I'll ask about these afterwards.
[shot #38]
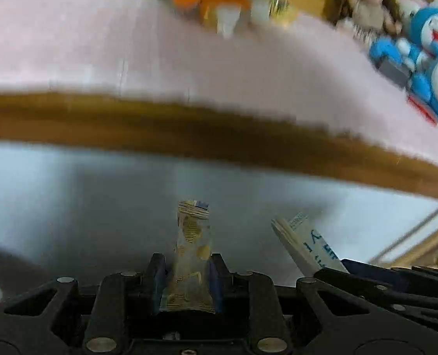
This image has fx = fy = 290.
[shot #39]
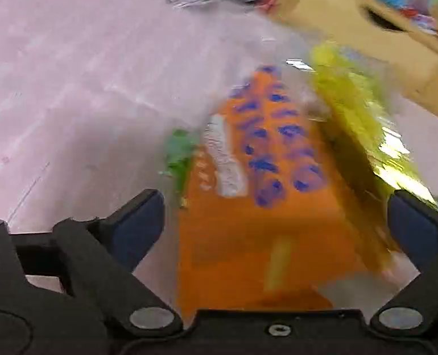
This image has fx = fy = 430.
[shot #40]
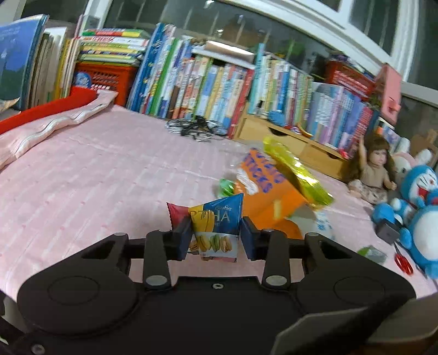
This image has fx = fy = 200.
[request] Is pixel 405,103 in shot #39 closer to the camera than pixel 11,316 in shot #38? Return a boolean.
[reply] False
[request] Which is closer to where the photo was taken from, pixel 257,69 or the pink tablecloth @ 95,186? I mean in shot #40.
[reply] The pink tablecloth @ 95,186
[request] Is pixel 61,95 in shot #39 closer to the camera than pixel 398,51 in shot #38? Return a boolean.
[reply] True
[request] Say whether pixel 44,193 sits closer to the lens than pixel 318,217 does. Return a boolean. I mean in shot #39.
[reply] False
